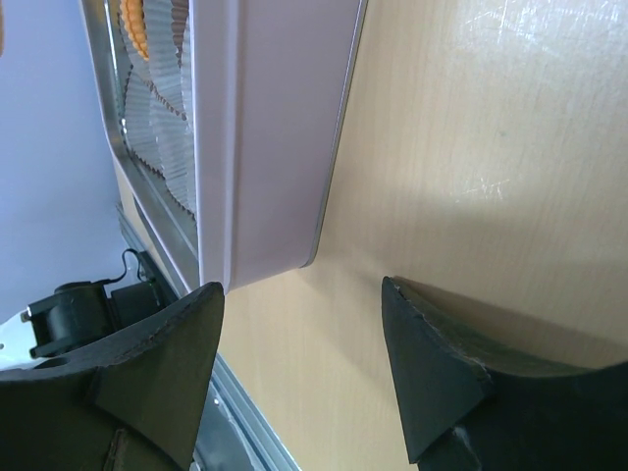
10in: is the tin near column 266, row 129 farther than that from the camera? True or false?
false

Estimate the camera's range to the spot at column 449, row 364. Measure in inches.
2.9in

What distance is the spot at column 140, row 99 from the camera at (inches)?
10.7in

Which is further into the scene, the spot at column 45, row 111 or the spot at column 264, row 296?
the spot at column 45, row 111

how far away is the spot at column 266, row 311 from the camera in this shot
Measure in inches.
10.2in

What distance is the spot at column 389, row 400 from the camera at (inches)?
6.7in

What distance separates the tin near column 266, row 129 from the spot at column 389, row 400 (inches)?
4.9in

